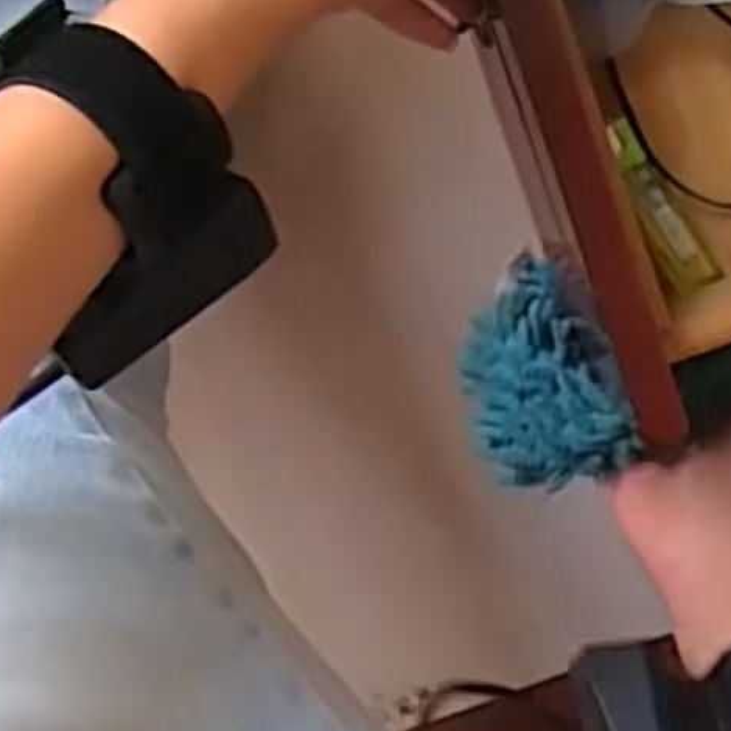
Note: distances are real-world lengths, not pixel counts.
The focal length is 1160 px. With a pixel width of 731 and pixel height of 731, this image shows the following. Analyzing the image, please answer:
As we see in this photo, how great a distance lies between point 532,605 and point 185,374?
0.298m

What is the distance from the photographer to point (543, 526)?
0.850 m

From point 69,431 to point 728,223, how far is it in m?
0.302

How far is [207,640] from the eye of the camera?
0.341 m

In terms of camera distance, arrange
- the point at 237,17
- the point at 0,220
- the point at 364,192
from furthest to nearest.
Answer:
the point at 364,192
the point at 237,17
the point at 0,220

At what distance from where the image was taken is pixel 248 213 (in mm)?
323

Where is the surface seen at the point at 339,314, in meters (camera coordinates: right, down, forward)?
(-0.018, -0.038, 0.846)

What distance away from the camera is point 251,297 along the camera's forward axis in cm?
83.0

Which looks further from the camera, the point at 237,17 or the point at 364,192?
the point at 364,192

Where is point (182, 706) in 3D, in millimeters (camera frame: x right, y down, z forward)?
(-49, 91, 330)

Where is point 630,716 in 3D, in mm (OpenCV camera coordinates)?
(96, 124, 429)

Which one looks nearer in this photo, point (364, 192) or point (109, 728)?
point (109, 728)

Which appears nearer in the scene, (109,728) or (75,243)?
(75,243)

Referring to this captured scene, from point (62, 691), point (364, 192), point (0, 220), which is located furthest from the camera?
point (364, 192)

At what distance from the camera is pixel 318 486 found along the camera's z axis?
0.859m

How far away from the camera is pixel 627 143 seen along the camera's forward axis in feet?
1.594

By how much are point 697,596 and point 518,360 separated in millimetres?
128

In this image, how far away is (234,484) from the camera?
2.786ft

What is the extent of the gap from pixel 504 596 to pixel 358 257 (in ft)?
0.874

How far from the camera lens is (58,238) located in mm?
250

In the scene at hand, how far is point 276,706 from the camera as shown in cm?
34.1

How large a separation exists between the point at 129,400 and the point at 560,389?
187 millimetres

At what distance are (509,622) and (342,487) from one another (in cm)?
15.3
